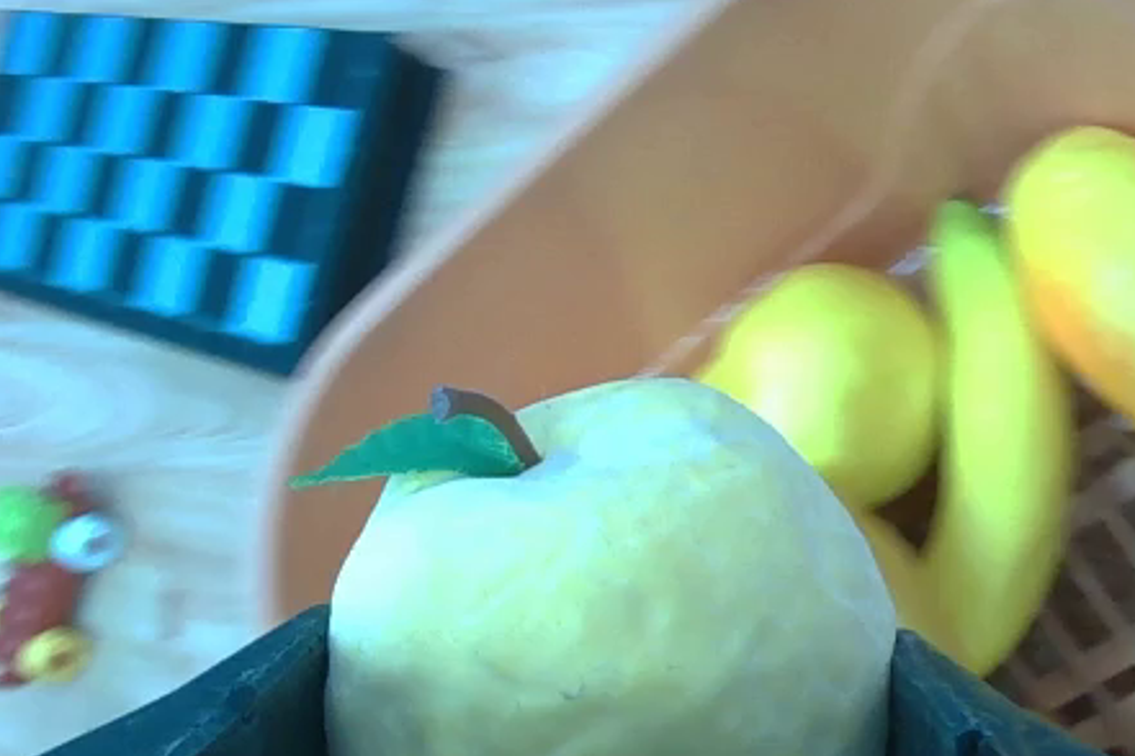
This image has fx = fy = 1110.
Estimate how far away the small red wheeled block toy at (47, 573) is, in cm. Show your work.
Actual size: about 10.7 cm
Edge pixels: (39, 681), (55, 473)
Apparent size = sqrt((55 - 39)^2 + (681 - 473)^2) = 209 px
Distance = focal length * actual size / apparent size = 1110 * 10.7 / 209 = 56.8 cm
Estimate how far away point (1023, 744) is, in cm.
9.7
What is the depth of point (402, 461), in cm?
12.5
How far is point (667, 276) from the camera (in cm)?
31.7
